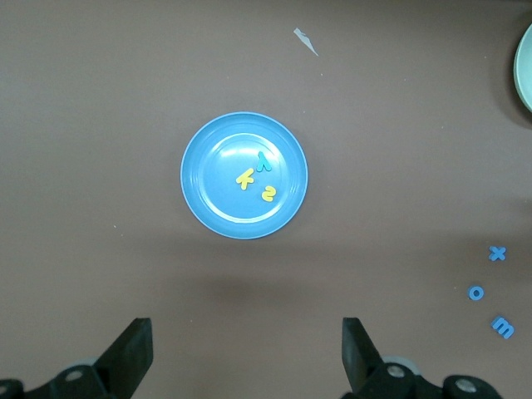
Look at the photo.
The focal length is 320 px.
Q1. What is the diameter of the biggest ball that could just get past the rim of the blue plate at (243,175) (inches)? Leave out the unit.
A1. 7.4

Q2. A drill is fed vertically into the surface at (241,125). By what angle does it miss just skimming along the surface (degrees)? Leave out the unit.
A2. 71

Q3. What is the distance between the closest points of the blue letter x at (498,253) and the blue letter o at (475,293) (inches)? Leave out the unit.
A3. 2.0

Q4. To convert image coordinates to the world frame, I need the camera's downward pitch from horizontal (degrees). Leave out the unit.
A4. 86

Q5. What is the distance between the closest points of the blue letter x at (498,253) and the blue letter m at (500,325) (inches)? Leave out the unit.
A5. 3.9

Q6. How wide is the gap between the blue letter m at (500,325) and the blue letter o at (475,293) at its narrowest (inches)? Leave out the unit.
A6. 1.8

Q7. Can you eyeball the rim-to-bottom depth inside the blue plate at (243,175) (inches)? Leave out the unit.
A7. 0.6

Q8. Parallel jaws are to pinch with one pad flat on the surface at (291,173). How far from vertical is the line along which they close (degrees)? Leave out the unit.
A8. 14

